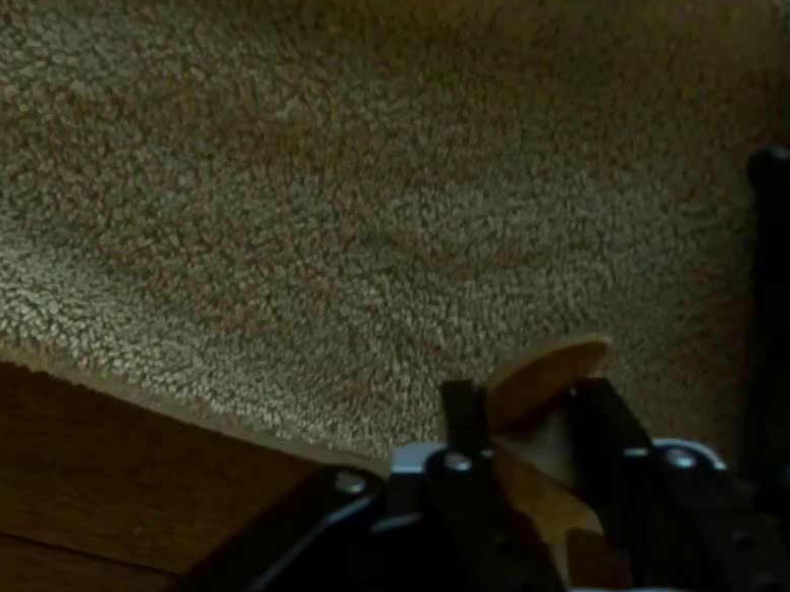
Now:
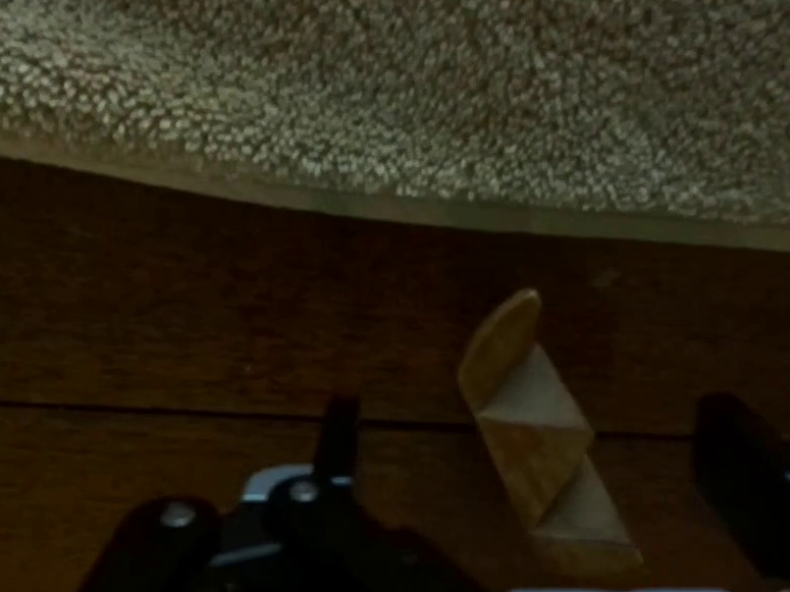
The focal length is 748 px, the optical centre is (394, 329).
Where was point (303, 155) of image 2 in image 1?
[213, 398]
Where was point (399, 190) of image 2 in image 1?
[278, 433]
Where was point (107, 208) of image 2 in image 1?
[59, 397]
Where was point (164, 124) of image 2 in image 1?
[116, 363]
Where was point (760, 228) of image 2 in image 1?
hidden
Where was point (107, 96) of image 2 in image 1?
[80, 337]
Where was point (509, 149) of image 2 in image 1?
[364, 419]
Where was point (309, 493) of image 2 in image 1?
on the gripper
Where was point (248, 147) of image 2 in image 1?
[174, 387]
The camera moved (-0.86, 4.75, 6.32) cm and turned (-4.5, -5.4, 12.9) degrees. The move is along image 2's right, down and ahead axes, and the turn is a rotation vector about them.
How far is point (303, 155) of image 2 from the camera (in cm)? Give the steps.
In image 1: (213, 398)
Lens distortion: small
With the camera's turn undone = (213, 398) rotated by (4.5, 5.4, -12.9) degrees = (299, 369)
Disparity in y = 369 - 155 = 214 px
Pixels from centre = 369 - 329 = 40 px
Depth = (focal length * move down - pixels from centre * move ahead) / disparity = (748 * 4.75 - 40 * 6.32) / 214 = (3553 - 252.8) / 214 = 3300.2 / 214 = 15.4 cm
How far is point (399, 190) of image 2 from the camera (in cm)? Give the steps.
In image 1: (278, 433)
Lens distortion: small
With the camera's turn undone = (278, 433) rotated by (4.5, 5.4, -12.9) degrees = (369, 388)
Disparity in y = 388 - 190 = 198 px
Pixels from centre = 388 - 329 = 59 px
Depth = (focal length * move down - pixels from centre * move ahead) / disparity = (748 * 4.75 - 59 * 6.32) / 198 = (3553 - 372.88) / 198 = 3180.12 / 198 = 16.1 cm
